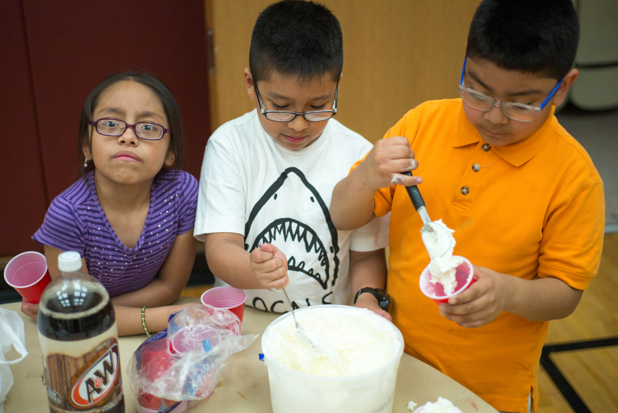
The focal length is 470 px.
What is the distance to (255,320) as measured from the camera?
128 centimetres

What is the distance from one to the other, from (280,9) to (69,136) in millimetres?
1924

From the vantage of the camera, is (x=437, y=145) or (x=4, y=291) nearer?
(x=437, y=145)

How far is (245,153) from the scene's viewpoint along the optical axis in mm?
1349

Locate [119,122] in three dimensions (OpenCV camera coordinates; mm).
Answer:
(-484, -214, 1214)

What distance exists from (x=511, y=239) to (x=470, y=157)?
0.69 feet

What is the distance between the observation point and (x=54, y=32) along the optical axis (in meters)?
2.51

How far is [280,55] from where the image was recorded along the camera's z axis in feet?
3.89

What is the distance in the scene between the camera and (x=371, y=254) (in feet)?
4.55

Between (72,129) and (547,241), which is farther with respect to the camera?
(72,129)

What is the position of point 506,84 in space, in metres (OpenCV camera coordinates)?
(0.39, -0.24, 0.94)

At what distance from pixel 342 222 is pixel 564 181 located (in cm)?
53

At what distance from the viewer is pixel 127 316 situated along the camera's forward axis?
117 cm

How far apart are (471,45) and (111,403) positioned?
98 cm

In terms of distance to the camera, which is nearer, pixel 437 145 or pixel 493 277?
pixel 493 277

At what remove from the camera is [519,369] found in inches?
46.9

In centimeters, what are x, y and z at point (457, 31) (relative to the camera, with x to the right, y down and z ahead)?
(87, -102, 277)

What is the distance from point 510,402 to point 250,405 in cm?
69

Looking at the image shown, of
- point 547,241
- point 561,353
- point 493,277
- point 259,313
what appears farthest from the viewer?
point 561,353

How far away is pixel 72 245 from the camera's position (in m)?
1.22

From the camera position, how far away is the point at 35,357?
3.51ft

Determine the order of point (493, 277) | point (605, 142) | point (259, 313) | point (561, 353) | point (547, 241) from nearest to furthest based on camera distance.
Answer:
point (493, 277) < point (547, 241) < point (259, 313) < point (561, 353) < point (605, 142)

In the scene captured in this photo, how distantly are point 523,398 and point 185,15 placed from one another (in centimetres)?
244
